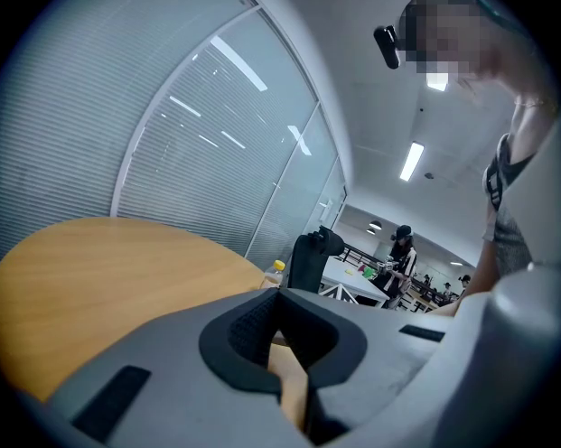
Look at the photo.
Is the surface at [172, 134] in front of the surface at [368, 242], as seen from the camera?

yes

How far is the surface at [368, 242] from the surface at [245, 224]? Round it. Write numbers in words.

four hundred seventy centimetres

Check whether the distance from the camera to the surface at [261, 131] exceeds 37 centimetres.

yes

what is distance of the surface at [245, 224] to the camera
Round it. Write numbers in words.

one hundred twenty centimetres

Identify the one closer to the camera: the surface at [381, 151] or the surface at [337, 290].

the surface at [337, 290]

